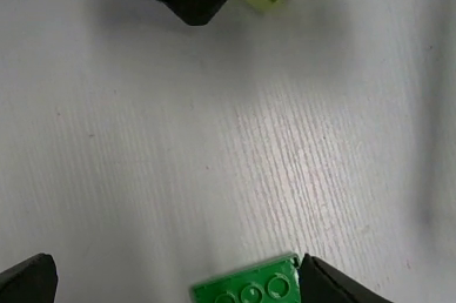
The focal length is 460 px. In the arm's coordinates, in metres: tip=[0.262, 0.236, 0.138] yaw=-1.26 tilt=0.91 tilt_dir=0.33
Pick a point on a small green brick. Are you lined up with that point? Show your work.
Small green brick: at (257, 294)
Where the gripper would land if lowered vertically: (190, 248)
Error right in the image ~ 0.040 m
Error up in the image ~ -0.025 m
Image right, in the arm's axes = (cos(yaw), sin(yaw)) = (cos(-1.26), sin(-1.26)) = (0.306, -0.952)
Image up, in the arm's axes = (-sin(yaw), cos(yaw)) = (0.952, 0.306)
Move = error right * image right + error up * image up = 0.040 * (0.306, -0.952) + (-0.025) * (0.952, 0.306) = (-0.012, -0.046) m
Goal = tip + move = (0.262, 0.236) + (-0.012, -0.046) = (0.250, 0.190) m
Distance to move = sqrt((-0.012)**2 + (-0.046)**2) = 0.048 m
Lined up (within 0.02 m)? 0.048 >= 0.02, so no
